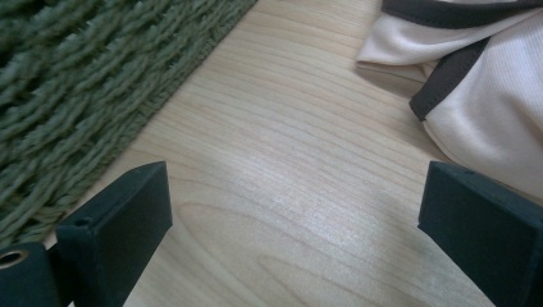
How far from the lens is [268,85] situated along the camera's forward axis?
14.0cm

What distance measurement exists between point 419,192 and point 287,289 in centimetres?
6.6

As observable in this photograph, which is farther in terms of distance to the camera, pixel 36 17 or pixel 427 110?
pixel 427 110

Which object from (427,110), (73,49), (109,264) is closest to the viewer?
(109,264)

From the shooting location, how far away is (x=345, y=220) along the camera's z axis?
11.0cm

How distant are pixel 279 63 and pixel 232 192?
73 millimetres

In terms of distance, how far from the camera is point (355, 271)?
4.04 inches

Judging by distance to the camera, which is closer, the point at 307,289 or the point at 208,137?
the point at 307,289

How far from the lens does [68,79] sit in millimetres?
91

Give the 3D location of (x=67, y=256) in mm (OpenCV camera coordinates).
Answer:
(-40, 20, 54)

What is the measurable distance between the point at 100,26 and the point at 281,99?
0.255 ft

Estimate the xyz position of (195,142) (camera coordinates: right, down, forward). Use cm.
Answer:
(-3.5, -0.5, 12.8)

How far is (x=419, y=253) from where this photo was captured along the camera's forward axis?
10.4cm

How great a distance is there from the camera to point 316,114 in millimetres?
132

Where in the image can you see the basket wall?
(77, 96)

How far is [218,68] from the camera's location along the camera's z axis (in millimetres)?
146

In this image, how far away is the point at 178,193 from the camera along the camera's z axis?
118 mm
